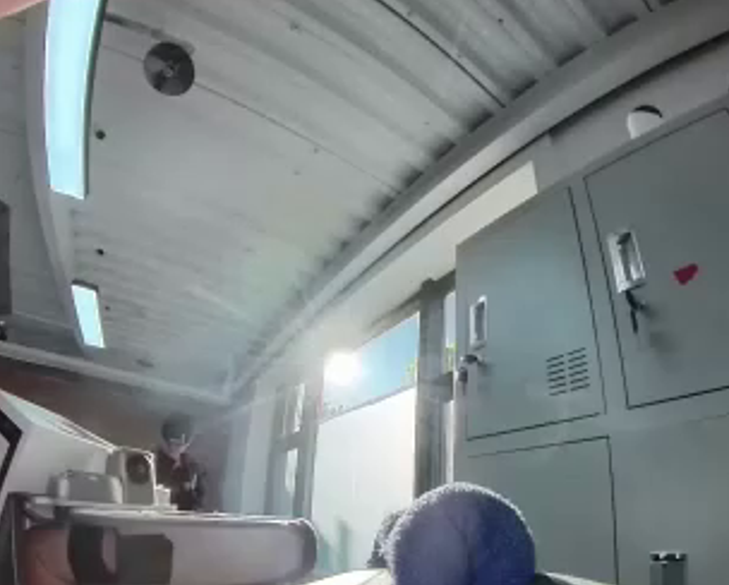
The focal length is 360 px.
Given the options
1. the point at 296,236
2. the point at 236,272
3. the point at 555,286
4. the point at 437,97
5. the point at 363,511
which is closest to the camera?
the point at 555,286

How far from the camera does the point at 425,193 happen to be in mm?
1864

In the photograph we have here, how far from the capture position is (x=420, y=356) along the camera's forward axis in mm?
2105

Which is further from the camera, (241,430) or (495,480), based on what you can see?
(241,430)

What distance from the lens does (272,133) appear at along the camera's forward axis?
1.871 m

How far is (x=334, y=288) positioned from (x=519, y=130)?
5.280ft

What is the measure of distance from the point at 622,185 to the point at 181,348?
4.509 m

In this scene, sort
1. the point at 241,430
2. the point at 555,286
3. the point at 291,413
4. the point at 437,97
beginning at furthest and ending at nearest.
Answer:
the point at 241,430 > the point at 291,413 > the point at 437,97 > the point at 555,286

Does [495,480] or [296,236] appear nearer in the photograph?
[495,480]

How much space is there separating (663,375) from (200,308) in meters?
3.562

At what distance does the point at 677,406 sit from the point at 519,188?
1.431m

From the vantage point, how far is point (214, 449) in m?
4.456

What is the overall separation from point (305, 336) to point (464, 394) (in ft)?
8.466

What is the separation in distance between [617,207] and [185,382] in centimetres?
499.9

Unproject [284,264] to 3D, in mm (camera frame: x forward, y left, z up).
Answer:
(2794, 580, 206)

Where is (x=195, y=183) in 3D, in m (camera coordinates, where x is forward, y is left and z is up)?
(2.177, 0.972, 0.646)

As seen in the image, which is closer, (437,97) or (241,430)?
(437,97)

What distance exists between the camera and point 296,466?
311.0 cm

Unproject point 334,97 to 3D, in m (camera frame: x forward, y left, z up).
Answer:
(1.684, 0.162, 0.878)

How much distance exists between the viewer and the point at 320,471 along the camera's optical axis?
2.846 m

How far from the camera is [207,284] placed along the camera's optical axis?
10.070 ft

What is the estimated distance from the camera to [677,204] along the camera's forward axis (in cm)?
40.4

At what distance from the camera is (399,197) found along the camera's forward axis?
6.920 feet
